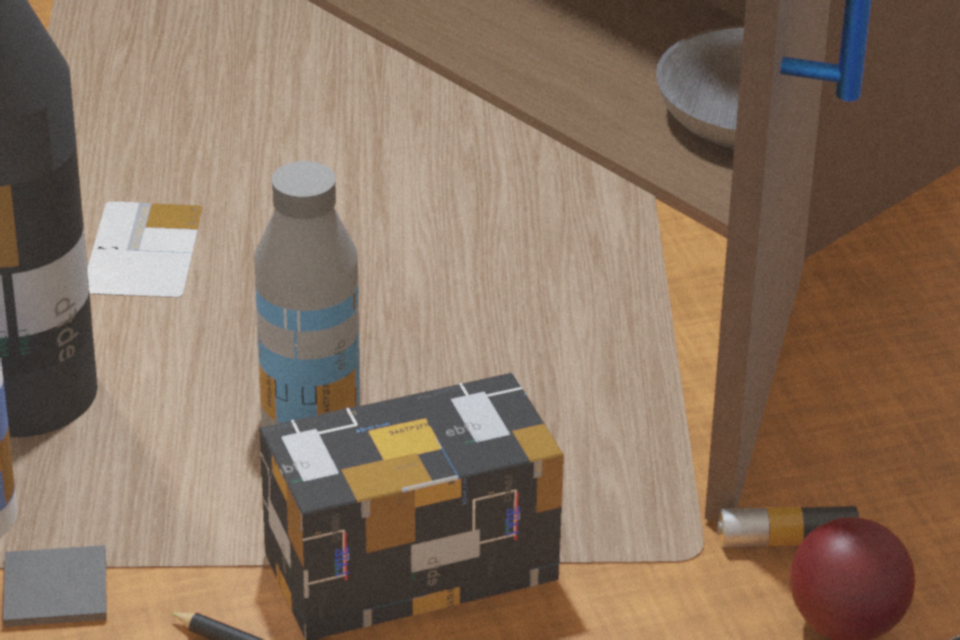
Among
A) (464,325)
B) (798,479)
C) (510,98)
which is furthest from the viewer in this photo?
(510,98)

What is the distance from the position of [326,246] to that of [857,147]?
13.38 inches

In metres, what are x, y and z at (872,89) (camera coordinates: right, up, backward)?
(0.210, 0.123, -1.483)

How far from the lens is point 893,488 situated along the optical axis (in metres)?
1.358

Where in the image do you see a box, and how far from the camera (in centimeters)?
(411,504), 123.7 centimeters

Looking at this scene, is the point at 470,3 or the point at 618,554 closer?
the point at 618,554

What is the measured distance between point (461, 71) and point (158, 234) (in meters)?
0.231

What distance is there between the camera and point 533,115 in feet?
5.279

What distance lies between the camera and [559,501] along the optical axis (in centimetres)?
126.9

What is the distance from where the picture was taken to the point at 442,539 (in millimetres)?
1257

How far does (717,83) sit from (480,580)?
45.5 cm

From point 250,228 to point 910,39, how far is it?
1.225ft

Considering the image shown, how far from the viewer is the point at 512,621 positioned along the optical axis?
4.194 feet

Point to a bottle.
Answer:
(306, 300)

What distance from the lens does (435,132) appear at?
1607 millimetres

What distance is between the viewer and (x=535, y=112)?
63.45 inches

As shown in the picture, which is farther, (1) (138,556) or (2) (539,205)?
(2) (539,205)

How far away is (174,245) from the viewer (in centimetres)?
151.2

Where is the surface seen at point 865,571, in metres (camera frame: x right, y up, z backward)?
(0.172, -0.112, -1.234)
